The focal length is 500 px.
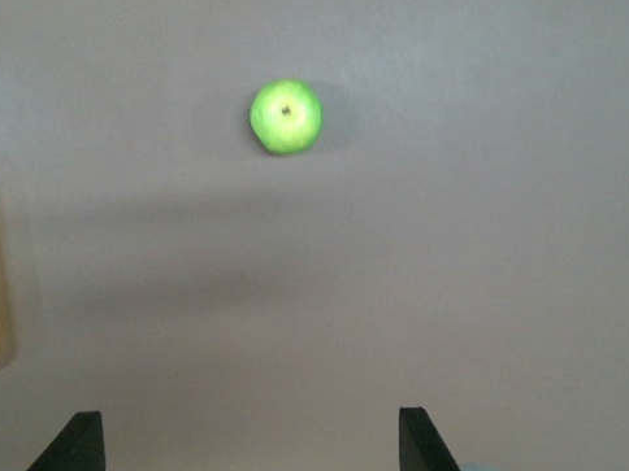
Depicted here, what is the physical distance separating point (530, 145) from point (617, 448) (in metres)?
0.41

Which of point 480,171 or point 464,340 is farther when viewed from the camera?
point 464,340

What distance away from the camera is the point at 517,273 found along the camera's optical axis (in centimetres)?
61.6

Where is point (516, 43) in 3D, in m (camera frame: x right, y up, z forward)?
(0.221, 0.211, 0.561)

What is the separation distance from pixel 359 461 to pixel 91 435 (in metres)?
0.59

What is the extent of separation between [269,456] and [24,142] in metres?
0.50

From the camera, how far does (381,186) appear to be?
59.0 cm

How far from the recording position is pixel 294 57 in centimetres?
55.8

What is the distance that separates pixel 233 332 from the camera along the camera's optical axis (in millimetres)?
624

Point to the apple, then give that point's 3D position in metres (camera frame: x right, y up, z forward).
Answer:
(285,116), at (-0.030, 0.120, 0.503)

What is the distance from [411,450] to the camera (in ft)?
0.45

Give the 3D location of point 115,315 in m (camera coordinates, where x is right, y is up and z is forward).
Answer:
(-0.250, -0.101, 0.616)

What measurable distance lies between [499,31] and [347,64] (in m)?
0.17

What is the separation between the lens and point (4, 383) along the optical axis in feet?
2.07

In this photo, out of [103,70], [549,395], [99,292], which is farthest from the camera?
[549,395]

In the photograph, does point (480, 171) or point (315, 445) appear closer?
point (480, 171)

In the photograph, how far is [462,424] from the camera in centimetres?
65.6

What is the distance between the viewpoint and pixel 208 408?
644 mm
